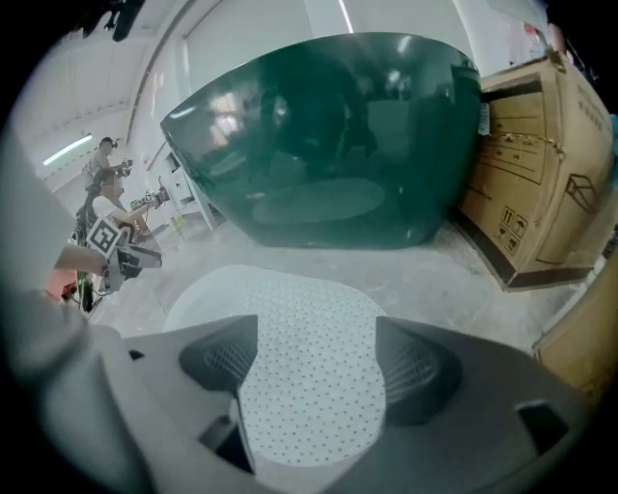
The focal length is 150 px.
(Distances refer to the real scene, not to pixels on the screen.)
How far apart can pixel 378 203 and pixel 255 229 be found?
1.390 ft

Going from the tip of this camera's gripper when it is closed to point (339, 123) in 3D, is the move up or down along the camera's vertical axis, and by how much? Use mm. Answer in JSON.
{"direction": "up", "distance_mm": 292}

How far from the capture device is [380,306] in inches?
11.44

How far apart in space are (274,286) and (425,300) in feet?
1.254

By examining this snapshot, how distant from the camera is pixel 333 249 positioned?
493mm

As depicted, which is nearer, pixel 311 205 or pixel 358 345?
pixel 358 345

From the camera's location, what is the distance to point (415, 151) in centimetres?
23.2

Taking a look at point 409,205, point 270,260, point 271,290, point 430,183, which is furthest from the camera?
point 270,260

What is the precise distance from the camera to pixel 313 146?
0.274 m

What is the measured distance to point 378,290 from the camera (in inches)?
12.86

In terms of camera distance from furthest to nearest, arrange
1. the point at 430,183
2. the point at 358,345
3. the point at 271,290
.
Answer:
the point at 271,290, the point at 430,183, the point at 358,345

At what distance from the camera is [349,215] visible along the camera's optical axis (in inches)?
15.16

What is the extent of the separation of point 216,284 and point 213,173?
363 mm

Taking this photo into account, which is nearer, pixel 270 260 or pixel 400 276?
pixel 400 276

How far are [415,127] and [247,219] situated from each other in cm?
54.0

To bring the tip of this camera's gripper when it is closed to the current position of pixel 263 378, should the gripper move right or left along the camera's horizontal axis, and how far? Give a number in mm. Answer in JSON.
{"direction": "left", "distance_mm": 84}

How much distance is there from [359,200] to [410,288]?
0.252 meters

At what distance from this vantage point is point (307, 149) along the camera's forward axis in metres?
0.282

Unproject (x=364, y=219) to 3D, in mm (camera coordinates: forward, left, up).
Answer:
(381, -137, 74)

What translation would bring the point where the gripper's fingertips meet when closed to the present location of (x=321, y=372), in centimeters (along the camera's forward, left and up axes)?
(9.4, -1.9, -16.1)

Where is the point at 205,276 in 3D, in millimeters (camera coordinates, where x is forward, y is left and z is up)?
(479, 419, -115)

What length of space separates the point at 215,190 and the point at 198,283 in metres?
0.342

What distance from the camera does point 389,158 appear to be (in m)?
0.258

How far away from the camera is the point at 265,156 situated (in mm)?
316

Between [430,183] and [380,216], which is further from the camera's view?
[380,216]

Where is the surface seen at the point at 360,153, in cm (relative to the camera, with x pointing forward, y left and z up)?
(26.5, -9.6, 19.2)

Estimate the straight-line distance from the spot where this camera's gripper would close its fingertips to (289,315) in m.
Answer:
0.232
